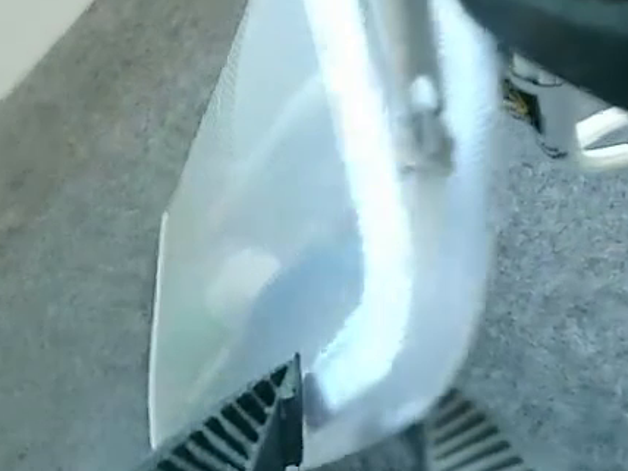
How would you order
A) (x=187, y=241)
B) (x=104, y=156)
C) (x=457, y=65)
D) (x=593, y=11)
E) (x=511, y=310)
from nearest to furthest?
(x=593, y=11)
(x=457, y=65)
(x=511, y=310)
(x=187, y=241)
(x=104, y=156)

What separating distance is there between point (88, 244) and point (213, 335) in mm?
104

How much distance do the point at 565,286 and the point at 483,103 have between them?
0.16 m

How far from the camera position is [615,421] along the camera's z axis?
0.21 metres

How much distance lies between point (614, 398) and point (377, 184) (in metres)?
0.15

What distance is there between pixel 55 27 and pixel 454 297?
16.56 inches

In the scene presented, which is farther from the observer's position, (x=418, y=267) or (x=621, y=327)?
(x=621, y=327)

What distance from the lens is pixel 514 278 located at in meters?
0.25

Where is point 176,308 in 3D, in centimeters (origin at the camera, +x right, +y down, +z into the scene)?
(-6.3, 3.4, 30.3)

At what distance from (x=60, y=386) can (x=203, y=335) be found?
0.253 feet

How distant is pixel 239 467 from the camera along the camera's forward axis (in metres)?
0.10

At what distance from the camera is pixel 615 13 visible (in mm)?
75

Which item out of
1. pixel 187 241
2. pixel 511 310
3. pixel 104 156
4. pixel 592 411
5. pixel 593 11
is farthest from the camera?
pixel 104 156

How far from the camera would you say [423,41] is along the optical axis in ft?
0.35

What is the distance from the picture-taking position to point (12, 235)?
0.37m

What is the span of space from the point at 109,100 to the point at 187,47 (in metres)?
0.06

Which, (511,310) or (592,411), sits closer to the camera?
(592,411)

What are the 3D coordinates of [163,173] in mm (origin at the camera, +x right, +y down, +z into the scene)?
(-79, -32, 354)

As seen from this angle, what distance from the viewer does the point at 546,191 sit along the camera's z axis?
0.27 m

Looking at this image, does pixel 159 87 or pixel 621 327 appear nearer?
pixel 621 327

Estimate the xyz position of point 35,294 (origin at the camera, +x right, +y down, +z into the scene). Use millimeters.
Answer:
(-144, 30, 344)

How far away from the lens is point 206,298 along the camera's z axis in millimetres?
298

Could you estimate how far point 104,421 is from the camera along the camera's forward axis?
0.29m
